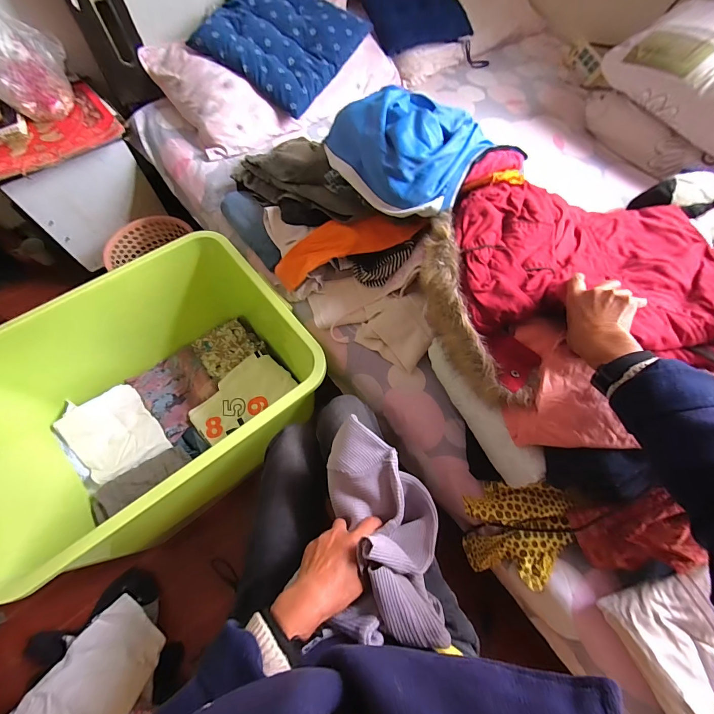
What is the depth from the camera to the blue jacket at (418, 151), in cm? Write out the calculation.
Opposite edges: (339, 111), (459, 191)
Actual span parallel to the image plane: about 26.7 cm
Span in pixels = sqrt((459 - 339)^2 + (191 - 111)^2) = 144 px
Focal length: about 340 px
Distance = focal length * actual span / span in pixels = 340 * 26.7 / 144 = 63.0 cm
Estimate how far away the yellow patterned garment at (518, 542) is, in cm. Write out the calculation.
Opposite edges: (463, 537), (573, 537)
Actual span parallel to the image plane: about 18.2 cm
Span in pixels = 573 - 463 = 110 px
Distance = focal length * actual span / span in pixels = 340 * 18.2 / 110 = 56.3 cm
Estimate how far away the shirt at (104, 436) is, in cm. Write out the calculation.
Opposite edges: (70, 459), (150, 412)
Actual span parallel to the image plane: about 24.4 cm
Span in pixels = sqrt((150 - 70)^2 + (459 - 412)^2) = 93 px
Distance = focal length * actual span / span in pixels = 340 * 24.4 / 93 = 89.2 cm
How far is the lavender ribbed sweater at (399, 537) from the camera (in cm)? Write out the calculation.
Opposite edges: (356, 415), (358, 642)
Actual span parallel to the image plane: about 29.2 cm
Span in pixels = sqrt((358 - 356)^2 + (642 - 415)^2) = 227 px
Distance = focal length * actual span / span in pixels = 340 * 29.2 / 227 = 43.7 cm
